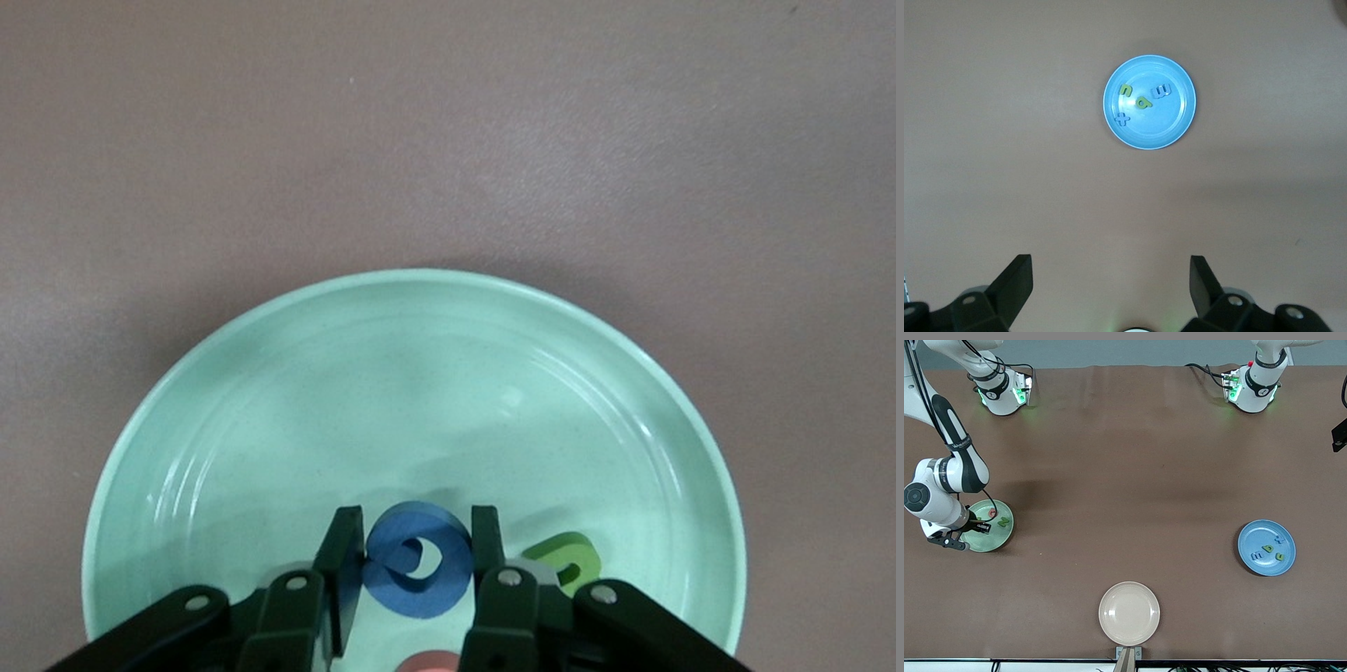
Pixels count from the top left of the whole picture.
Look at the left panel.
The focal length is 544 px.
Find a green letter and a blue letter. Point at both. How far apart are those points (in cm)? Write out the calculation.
Green letter: at (566, 561), depth ≈ 17.8 cm
Blue letter: at (417, 561), depth ≈ 15.1 cm
Offset in the image plane ≈ 4.9 cm
Depth offset = 17.8 - 15.1 = 2.7 cm
Distance = √(offset in the image plane² + depth offset²) = √(4.9² + 2.7²) = 5.6 cm
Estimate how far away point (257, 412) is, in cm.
17.3
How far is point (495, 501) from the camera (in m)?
0.181
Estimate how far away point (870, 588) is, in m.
0.191
